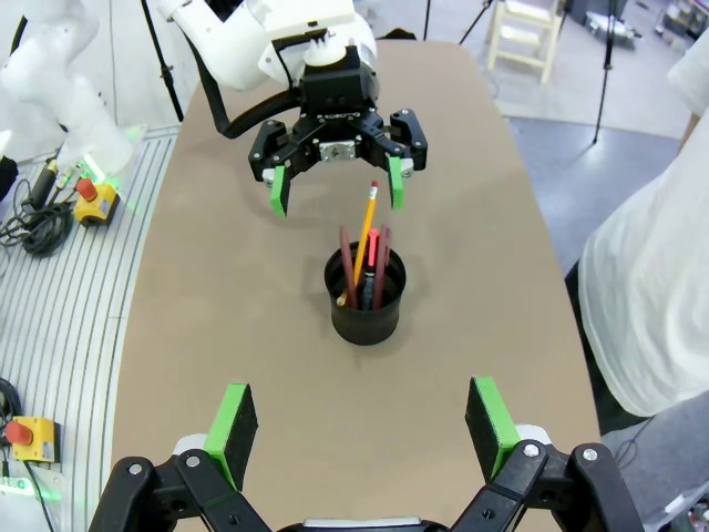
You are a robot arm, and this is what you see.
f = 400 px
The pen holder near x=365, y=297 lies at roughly 435 mm from the camera.
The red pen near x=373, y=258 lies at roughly 423 mm from the camera.
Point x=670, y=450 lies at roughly 1140 mm from the camera.
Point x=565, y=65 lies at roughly 2368 mm from the camera.
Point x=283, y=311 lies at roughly 496 mm from the camera.
